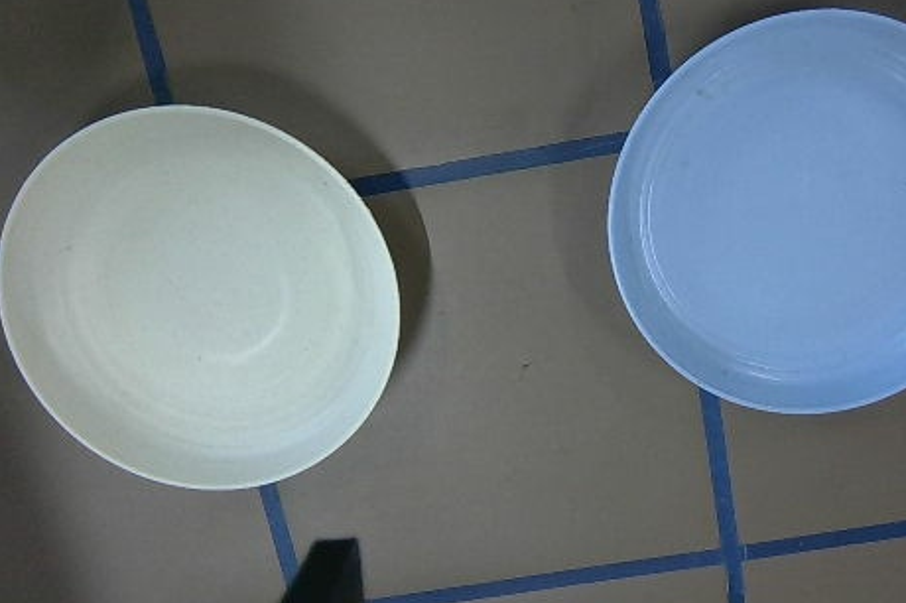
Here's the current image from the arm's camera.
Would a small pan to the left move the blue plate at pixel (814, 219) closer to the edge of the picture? yes
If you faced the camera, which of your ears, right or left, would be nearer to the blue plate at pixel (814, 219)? left
